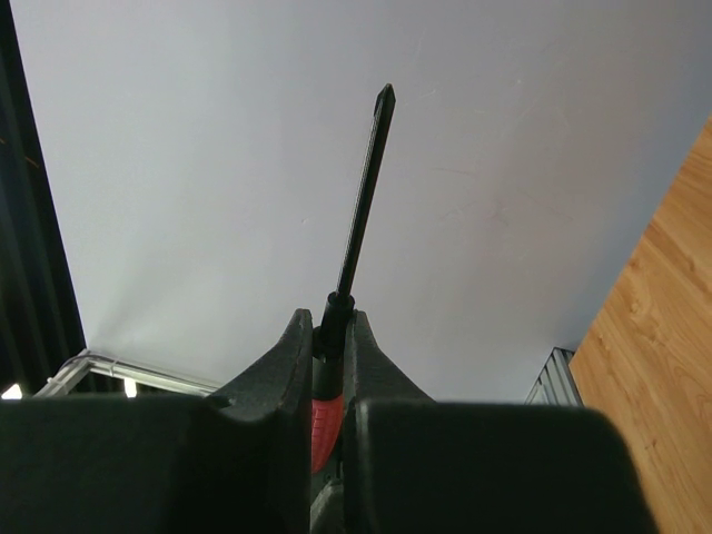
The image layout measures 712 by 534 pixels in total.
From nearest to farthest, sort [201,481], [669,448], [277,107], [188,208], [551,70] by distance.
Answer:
[201,481] < [669,448] < [551,70] < [277,107] < [188,208]

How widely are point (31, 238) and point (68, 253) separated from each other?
5.776 ft

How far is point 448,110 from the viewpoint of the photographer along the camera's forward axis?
598 millimetres

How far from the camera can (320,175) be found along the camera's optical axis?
67.0 cm

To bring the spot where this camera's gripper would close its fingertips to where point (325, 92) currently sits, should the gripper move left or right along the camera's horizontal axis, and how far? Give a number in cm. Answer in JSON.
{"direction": "left", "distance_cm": 3.2}

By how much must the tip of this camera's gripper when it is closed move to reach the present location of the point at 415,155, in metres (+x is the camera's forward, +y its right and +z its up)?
(0.485, 0.098, 0.179)

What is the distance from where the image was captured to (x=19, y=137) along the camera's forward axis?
1.951m

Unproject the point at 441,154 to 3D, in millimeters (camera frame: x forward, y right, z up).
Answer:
(628, 128, 160)

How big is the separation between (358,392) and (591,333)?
2.239 ft

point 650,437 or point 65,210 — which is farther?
point 65,210

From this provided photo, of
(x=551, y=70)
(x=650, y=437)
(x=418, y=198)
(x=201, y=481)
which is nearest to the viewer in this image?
(x=201, y=481)

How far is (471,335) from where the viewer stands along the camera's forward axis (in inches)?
30.74

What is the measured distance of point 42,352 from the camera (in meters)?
2.310

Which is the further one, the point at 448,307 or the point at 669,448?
the point at 448,307

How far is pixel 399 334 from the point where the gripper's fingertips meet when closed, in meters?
0.670

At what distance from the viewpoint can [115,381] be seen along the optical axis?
101.2 cm

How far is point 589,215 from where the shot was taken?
638 mm

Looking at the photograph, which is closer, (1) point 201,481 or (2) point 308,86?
(1) point 201,481

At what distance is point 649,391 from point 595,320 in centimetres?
16.6

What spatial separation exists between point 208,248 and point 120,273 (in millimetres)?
205

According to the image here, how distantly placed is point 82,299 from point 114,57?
19.64 inches

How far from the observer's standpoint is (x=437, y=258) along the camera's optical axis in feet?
2.340

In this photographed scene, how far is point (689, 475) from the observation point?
0.417 metres

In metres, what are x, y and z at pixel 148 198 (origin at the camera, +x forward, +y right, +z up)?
(0.737, -0.350, 0.112)

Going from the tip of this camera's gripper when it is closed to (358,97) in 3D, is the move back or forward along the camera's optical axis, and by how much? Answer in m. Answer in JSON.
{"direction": "forward", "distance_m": 0.456}

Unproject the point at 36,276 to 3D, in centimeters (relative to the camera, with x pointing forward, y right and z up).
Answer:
(223.6, -165.4, -6.4)

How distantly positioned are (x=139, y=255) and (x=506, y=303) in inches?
26.27
